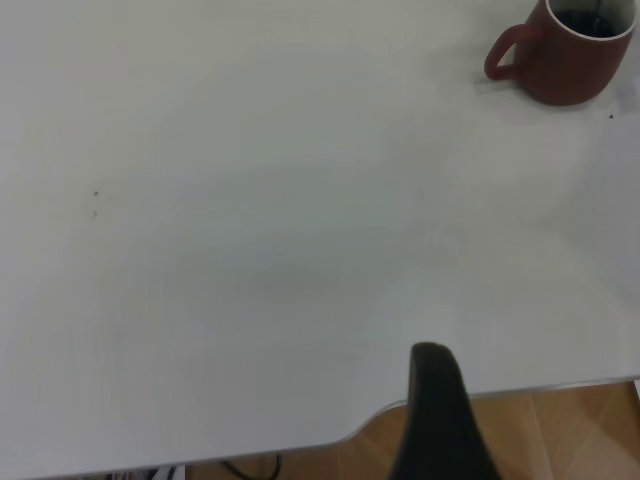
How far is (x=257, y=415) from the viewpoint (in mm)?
465

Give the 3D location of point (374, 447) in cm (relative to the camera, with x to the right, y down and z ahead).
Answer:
(12.6, 53.0, 162.6)

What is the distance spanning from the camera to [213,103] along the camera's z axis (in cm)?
59.3

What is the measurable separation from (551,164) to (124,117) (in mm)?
400

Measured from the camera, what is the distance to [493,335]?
0.49m

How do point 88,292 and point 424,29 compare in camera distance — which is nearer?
point 88,292

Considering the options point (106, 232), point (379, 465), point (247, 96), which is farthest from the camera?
point (379, 465)

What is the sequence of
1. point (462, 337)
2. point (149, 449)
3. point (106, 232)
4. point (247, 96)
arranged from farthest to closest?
point (247, 96)
point (106, 232)
point (462, 337)
point (149, 449)

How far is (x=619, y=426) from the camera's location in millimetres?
1679

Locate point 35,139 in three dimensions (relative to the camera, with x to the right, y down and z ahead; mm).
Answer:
(-270, -100, 574)

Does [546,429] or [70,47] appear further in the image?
[546,429]

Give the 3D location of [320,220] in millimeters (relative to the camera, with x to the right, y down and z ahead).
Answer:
(-6, -24, 537)

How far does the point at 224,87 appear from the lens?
60.1 centimetres

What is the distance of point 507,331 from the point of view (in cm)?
49.3

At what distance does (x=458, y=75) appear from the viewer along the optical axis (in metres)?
0.61

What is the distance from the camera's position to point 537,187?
551 mm

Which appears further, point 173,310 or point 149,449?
point 173,310

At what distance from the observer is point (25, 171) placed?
56.0 centimetres

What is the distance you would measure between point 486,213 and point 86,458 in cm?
37.6

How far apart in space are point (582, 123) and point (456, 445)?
559 mm

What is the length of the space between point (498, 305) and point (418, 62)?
0.860 ft

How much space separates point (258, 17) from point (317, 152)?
179 mm

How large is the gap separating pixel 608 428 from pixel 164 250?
154.4 cm
